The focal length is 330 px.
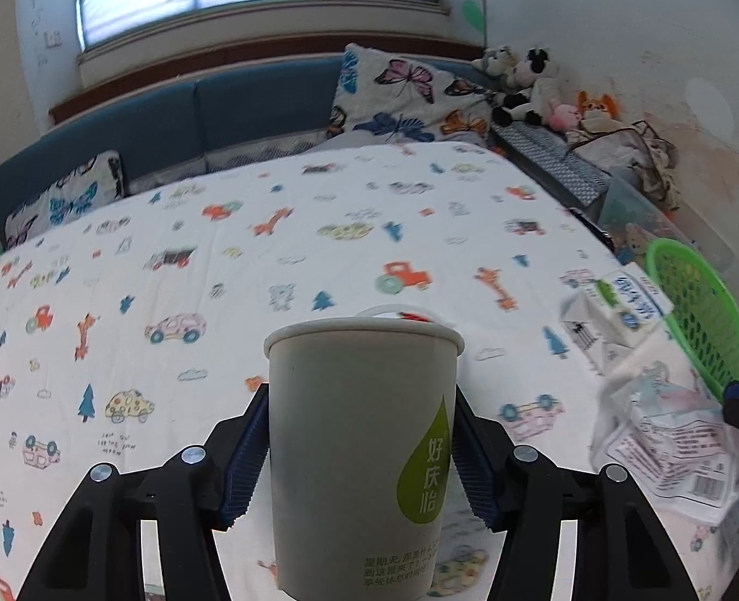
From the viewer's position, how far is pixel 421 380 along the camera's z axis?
0.274 ft

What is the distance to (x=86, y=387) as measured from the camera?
0.184 metres

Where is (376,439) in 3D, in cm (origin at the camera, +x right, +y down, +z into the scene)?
(0.2, 3.4, 7.6)

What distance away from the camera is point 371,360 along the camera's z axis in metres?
0.081

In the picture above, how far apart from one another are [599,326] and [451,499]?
0.167 meters

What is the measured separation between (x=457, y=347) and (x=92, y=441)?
0.801ft

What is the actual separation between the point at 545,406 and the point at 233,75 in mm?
1194

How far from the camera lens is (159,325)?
0.228m

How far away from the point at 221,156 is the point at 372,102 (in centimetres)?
54.2

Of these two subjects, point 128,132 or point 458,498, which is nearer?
point 458,498

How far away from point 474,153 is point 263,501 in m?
0.514

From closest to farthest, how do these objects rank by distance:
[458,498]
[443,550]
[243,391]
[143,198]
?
[443,550] → [458,498] → [243,391] → [143,198]

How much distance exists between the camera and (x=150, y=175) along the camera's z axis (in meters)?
0.929

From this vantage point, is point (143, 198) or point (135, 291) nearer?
point (135, 291)

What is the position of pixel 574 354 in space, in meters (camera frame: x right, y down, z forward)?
(0.166, 0.043, 0.229)

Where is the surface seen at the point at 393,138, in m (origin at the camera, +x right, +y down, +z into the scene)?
(0.082, -0.519, 0.984)

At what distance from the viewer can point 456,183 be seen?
1.298 ft

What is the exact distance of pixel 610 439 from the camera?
0.181m

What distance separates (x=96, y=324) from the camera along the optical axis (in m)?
0.222

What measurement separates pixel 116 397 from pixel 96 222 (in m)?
0.283

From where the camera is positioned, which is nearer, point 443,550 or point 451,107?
point 443,550

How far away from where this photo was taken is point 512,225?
341 mm

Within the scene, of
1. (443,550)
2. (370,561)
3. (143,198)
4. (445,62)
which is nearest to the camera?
(370,561)
